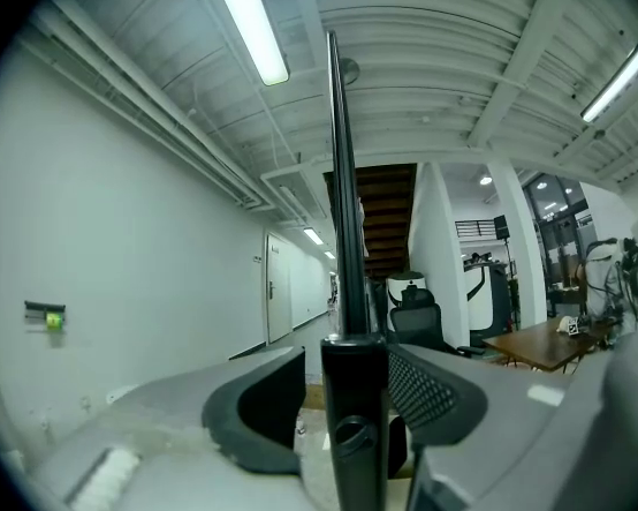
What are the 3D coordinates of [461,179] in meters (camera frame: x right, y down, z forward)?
(3.915, -2.159, 3.705)

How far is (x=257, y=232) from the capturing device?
2968 mm

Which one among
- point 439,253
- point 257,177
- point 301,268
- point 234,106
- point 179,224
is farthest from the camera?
point 301,268

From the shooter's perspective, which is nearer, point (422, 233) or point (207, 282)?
point (207, 282)

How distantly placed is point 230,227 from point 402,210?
8.386 ft

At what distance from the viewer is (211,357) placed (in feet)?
5.50

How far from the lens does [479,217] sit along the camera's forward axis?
4.85 m

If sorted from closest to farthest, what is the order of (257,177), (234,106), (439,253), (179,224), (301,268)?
(234,106), (179,224), (439,253), (257,177), (301,268)

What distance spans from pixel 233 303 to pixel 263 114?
2.27 metres

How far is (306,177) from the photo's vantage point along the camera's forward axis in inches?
82.56

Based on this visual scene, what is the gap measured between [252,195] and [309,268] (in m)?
3.08

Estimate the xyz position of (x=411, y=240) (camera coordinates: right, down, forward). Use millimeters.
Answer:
(1599, -263, 2753)

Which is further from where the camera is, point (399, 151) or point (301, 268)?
point (301, 268)

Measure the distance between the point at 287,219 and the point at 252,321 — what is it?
2061mm

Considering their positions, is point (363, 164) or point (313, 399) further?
point (363, 164)

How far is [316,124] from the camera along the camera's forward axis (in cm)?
157.2

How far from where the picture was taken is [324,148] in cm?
190.0

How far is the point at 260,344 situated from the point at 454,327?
274.8cm

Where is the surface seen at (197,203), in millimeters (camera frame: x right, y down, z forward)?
(-1418, -595, 1794)

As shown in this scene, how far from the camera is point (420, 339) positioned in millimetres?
1188

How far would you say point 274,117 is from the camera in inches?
57.84

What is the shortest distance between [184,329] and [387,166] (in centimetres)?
296.3

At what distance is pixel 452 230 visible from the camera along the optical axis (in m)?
1.53
